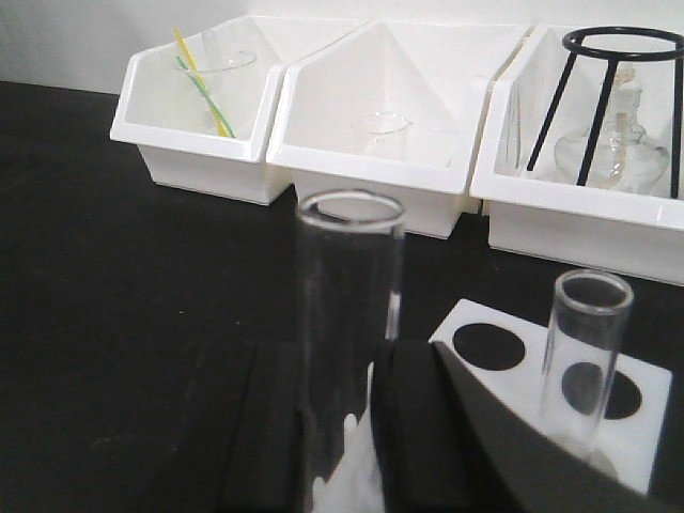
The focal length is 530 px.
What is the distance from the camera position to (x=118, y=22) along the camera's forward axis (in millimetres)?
699

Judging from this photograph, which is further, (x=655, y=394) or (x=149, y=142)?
(x=149, y=142)

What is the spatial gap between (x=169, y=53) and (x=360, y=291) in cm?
46.4

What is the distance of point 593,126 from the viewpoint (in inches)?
14.22

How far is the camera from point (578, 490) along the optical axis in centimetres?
6.3

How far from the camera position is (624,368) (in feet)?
0.958

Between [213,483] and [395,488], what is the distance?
0.082ft

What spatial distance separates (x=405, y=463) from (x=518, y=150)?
0.402 metres

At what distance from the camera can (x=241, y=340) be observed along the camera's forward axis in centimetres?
32.3

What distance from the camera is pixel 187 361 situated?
0.311m

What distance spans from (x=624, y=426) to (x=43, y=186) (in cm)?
52.2

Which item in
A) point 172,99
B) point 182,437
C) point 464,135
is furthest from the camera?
point 172,99

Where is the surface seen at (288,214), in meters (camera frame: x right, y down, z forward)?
(-0.048, -0.023, 0.451)

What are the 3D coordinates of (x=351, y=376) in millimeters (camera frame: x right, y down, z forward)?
(1, 27, 107)

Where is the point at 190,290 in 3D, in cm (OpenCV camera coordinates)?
(-10.7, 3.4, 36.8)

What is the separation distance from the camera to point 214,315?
344mm

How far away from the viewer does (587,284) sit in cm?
12.1

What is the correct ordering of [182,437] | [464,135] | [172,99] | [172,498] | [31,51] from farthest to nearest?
[31,51] → [172,99] → [464,135] → [182,437] → [172,498]

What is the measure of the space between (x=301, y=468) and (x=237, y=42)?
56.8 centimetres

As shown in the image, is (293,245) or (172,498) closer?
(172,498)

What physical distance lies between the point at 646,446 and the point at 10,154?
651 mm

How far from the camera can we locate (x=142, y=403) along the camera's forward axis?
28.6 centimetres

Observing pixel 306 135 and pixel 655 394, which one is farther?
pixel 306 135
